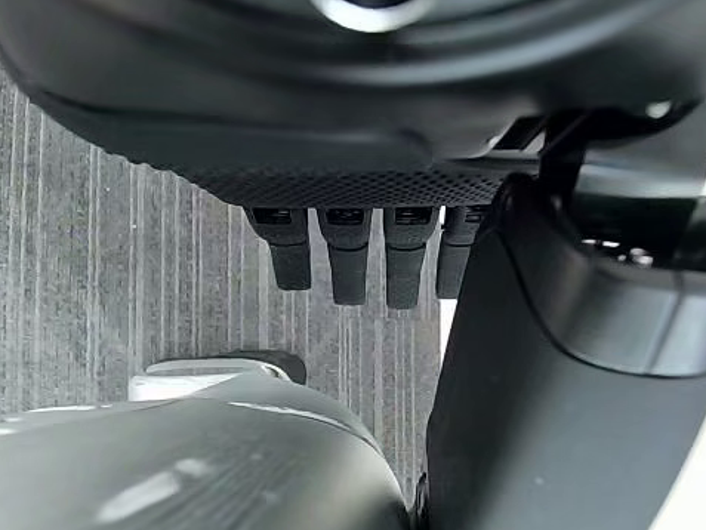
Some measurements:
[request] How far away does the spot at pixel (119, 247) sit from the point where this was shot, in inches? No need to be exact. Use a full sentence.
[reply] Seen from the camera, the spot at pixel (119, 247) lies at a depth of 21 in.
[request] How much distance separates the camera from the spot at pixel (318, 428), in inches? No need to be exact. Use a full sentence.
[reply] The spot at pixel (318, 428) appears at a camera distance of 4 in.
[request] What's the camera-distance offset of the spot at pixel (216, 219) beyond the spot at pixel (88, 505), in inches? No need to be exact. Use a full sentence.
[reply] The spot at pixel (216, 219) is farther from the camera than the spot at pixel (88, 505) by 20 in.
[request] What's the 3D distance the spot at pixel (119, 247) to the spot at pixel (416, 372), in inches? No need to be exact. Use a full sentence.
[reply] Taking depth into account, the spot at pixel (119, 247) and the spot at pixel (416, 372) are 16 in apart.
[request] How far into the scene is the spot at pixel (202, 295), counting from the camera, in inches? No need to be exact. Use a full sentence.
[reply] The distance between the camera and the spot at pixel (202, 295) comes out to 22 in.
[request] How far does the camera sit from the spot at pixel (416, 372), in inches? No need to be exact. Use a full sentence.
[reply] The camera is separated from the spot at pixel (416, 372) by 24 in.
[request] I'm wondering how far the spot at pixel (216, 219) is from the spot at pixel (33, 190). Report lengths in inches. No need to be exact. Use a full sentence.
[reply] The actual distance between the spot at pixel (33, 190) and the spot at pixel (216, 219) is close to 8 in.
